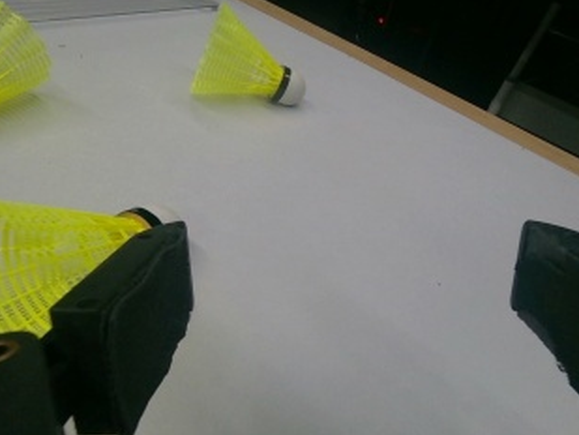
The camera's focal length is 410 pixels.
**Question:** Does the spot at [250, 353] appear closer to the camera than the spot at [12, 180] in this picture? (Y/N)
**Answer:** Y.

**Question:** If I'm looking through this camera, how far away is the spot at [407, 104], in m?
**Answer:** 0.375 m.

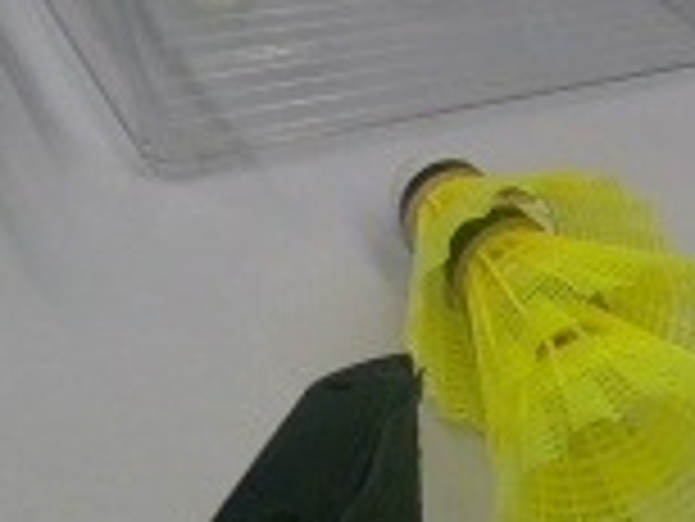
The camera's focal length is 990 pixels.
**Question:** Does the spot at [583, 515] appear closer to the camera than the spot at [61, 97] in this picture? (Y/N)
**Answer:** Y.

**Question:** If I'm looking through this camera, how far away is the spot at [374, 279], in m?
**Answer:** 0.268 m.

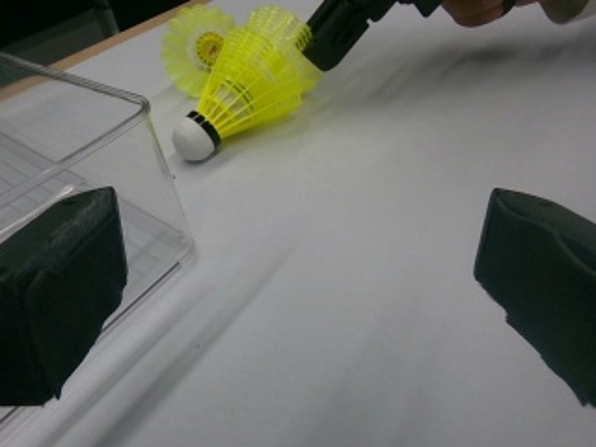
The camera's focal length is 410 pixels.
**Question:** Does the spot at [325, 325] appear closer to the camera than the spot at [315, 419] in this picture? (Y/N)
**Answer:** N.

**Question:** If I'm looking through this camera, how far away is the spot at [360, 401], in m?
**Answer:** 0.139 m.

